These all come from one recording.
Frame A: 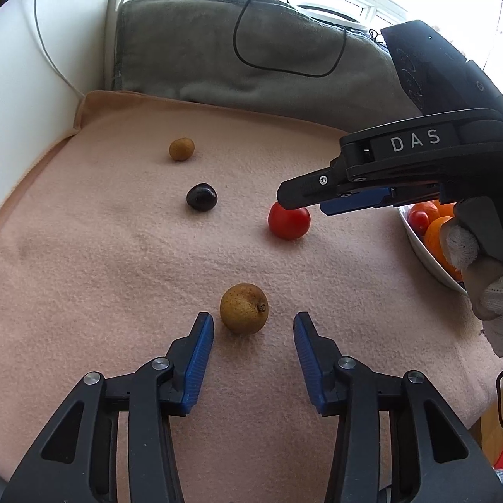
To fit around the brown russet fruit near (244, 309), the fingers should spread 0.03 m.
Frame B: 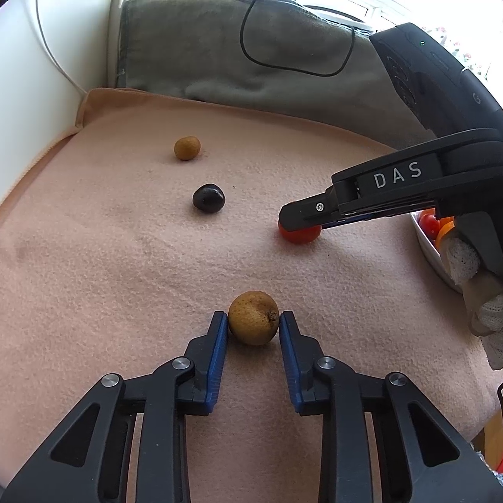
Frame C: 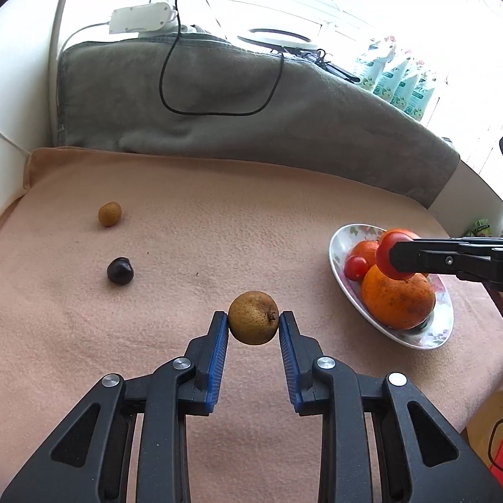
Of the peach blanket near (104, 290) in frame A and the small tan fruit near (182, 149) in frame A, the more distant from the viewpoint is the small tan fruit.
